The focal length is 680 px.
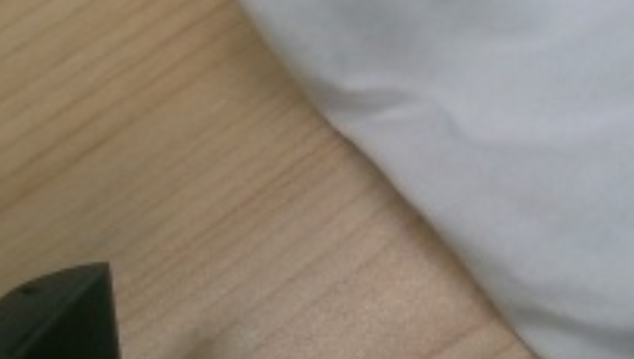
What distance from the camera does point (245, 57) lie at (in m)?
0.13

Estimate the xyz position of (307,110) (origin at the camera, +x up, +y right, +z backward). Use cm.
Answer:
(1.2, -0.2, -12.7)

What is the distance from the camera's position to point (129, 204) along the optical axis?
0.12 m

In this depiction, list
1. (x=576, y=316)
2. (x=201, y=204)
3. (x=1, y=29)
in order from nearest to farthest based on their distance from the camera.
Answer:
(x=576, y=316)
(x=201, y=204)
(x=1, y=29)

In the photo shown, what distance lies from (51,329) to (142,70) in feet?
0.24

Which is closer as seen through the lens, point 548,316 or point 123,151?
point 548,316

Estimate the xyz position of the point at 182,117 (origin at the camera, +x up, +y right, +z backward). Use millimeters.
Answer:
(11, -25, -130)

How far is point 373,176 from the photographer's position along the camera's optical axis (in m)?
0.12

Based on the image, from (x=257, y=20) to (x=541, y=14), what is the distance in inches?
2.08

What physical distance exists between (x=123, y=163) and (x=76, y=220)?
13mm

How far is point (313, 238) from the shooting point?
0.12m

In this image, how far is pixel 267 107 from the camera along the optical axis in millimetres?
128

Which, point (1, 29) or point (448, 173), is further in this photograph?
point (1, 29)

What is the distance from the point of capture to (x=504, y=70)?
4.82 inches

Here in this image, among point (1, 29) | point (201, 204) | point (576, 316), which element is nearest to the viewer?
point (576, 316)

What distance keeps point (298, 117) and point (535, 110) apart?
0.04m

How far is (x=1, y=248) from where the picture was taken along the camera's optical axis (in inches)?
4.88

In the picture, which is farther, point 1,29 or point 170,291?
point 1,29

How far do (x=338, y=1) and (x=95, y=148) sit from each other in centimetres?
5.3

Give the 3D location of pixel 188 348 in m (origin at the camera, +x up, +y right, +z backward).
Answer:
(-0.028, -0.021, -0.111)

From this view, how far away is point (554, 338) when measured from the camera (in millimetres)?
101

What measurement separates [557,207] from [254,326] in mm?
53

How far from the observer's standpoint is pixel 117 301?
11.6cm
